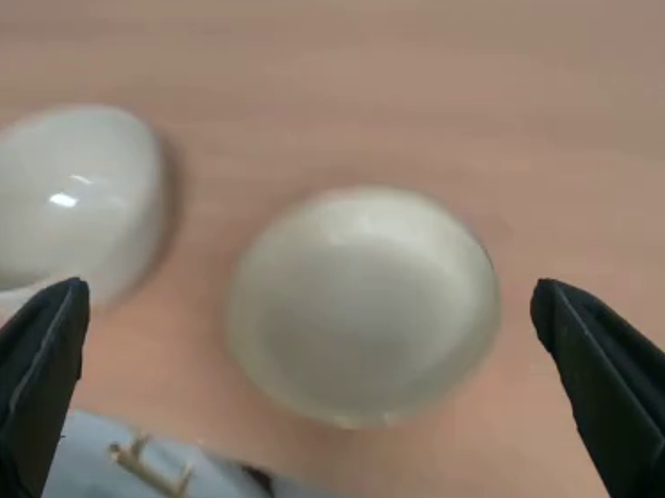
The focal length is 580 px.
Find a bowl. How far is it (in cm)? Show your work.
Location: (363, 306)
Edges: (261, 388), (461, 225)
Apparent size = sqrt((461 - 261)^2 + (388 - 225)^2) = 258 px
True size ≈ 14.0 cm
Distance = focal length * true size / apparent size = 580 * 14.0 / 258 = 31.5 cm
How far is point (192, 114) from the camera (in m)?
0.454
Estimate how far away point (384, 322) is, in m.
0.324
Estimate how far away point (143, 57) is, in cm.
51.0
